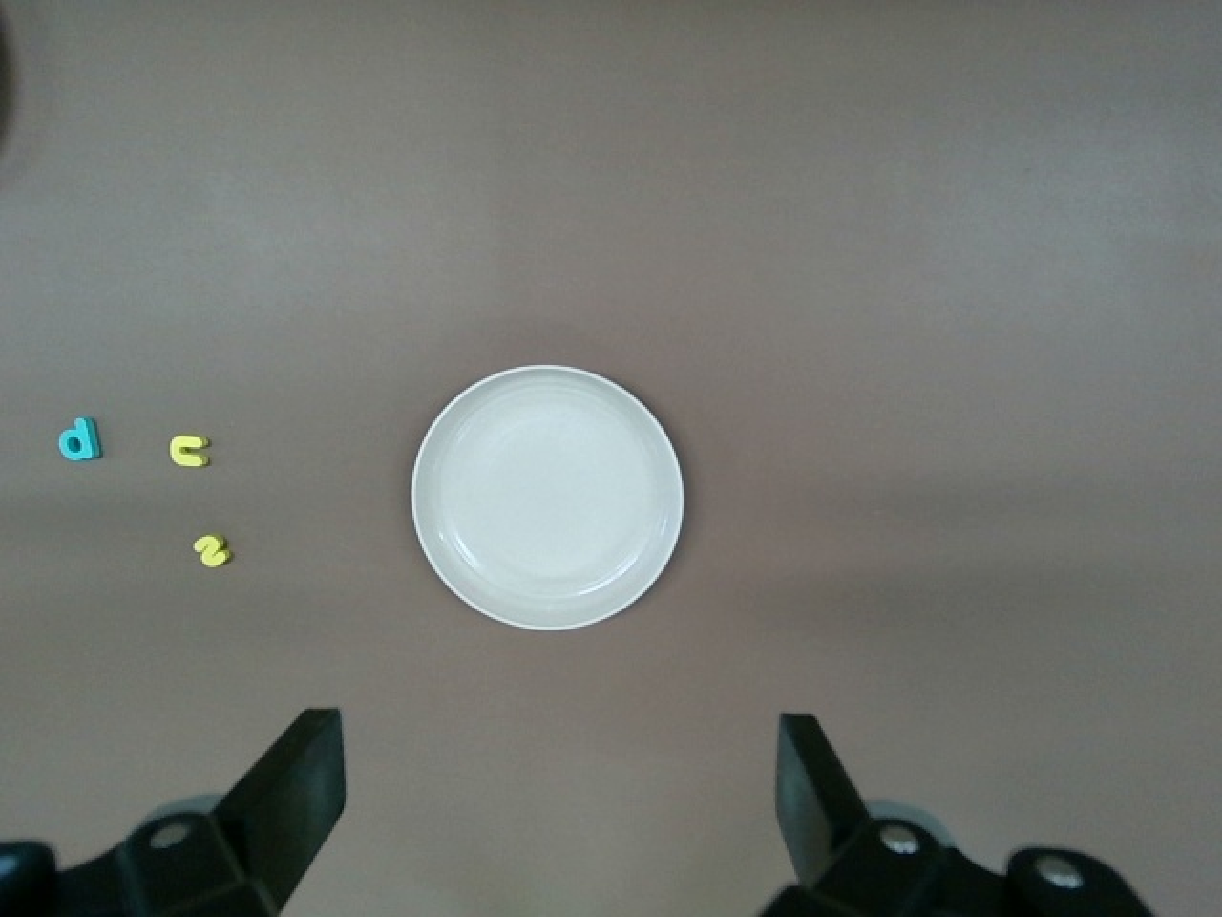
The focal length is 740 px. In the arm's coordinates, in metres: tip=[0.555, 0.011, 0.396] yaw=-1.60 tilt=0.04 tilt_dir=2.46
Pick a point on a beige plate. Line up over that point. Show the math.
Beige plate: at (548, 497)
Where the gripper would land: (609, 463)
Error right in the image: about -0.046 m
Error up in the image: about -0.026 m
Image right, in the arm's axes = (cos(yaw), sin(yaw)) = (cos(-1.60), sin(-1.60)) = (-0.029, -1.000)
Image up, in the arm's axes = (-sin(yaw), cos(yaw)) = (1.000, -0.029)
Move = error right * image right + error up * image up = -0.046 * (-0.029, -1.000) + (-0.026) * (1.000, -0.029) = (-0.025, 0.047) m
Goal = tip + move = (0.555, 0.011) + (-0.025, 0.047) = (0.530, 0.058) m
Distance to move = sqrt((-0.025)^2 + 0.047^2) = 0.053 m
Lined up to begin with (within 0.02 m)? 0.053 >= 0.02, so no
